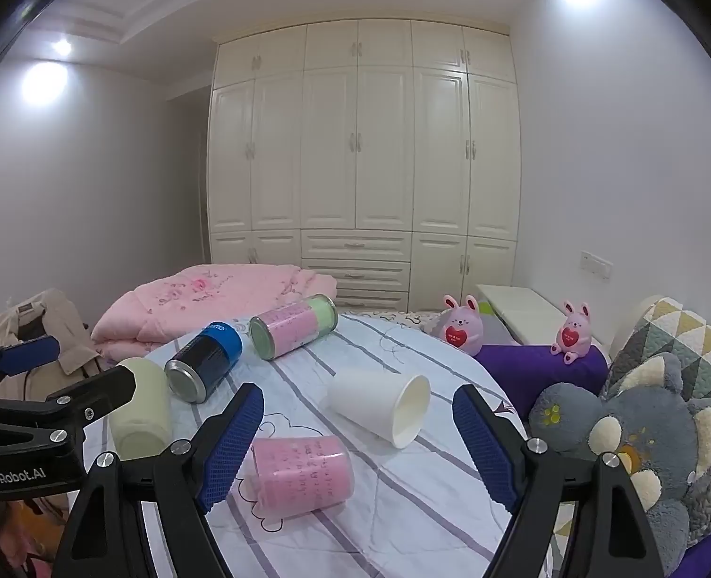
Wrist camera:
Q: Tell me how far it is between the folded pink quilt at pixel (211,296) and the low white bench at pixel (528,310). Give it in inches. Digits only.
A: 58.6
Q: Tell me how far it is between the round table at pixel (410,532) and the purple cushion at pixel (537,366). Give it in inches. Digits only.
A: 25.1
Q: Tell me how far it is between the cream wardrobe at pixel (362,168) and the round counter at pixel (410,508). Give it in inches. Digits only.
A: 78.9
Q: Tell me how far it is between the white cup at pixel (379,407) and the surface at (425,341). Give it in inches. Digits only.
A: 9.5
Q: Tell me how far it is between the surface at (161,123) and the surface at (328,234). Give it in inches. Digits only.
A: 99.6
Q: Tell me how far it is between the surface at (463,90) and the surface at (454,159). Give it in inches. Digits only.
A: 22.6
